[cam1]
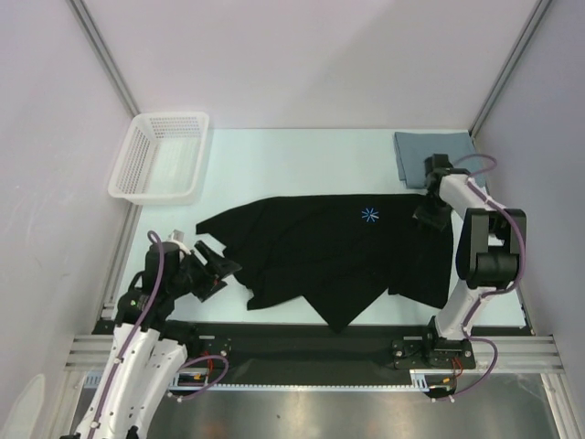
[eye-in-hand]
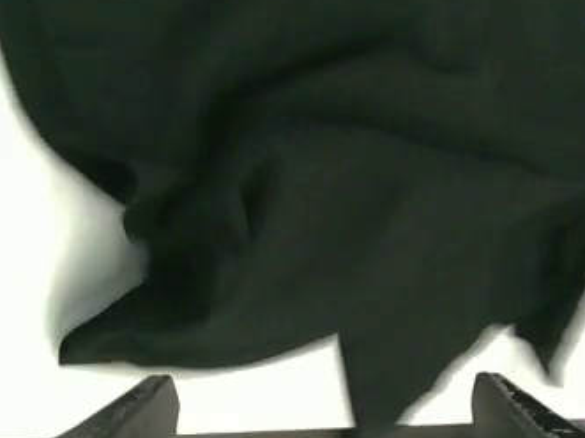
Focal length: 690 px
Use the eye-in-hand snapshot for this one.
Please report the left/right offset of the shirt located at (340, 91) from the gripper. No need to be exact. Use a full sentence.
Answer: Seen from the wrist camera, the shirt located at (340, 91) is offset from the fingertips by 8 mm right.
